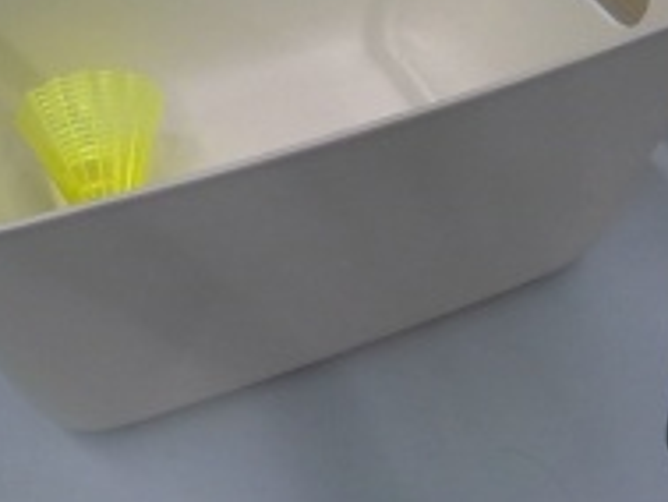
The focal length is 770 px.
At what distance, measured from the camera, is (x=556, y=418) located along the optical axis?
0.303m

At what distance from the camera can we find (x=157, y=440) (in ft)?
0.935

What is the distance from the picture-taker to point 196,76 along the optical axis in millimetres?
374

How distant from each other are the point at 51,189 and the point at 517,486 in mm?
229

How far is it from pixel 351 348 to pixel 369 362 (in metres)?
0.015

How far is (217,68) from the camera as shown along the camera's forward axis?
1.238 feet

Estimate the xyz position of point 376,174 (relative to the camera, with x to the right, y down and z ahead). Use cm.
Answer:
(1.0, -1.9, 19.9)

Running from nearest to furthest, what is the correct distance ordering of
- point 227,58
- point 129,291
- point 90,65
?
1. point 129,291
2. point 90,65
3. point 227,58

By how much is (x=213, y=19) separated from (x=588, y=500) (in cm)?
25.6

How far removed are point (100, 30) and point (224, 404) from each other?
17.6 cm

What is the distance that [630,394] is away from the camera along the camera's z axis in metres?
0.311

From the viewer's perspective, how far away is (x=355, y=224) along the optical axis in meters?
0.216

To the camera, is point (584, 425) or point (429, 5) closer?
point (584, 425)

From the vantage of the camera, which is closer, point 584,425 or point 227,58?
point 584,425

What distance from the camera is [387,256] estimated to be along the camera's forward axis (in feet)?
0.797

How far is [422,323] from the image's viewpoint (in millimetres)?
320

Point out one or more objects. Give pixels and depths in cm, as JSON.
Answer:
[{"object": "bin", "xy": [319, 217], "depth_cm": 20.5}, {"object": "yellow plastic shuttlecock", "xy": [93, 132], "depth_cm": 30.6}]

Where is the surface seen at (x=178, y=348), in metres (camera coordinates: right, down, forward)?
(-0.049, 0.031, 0.239)
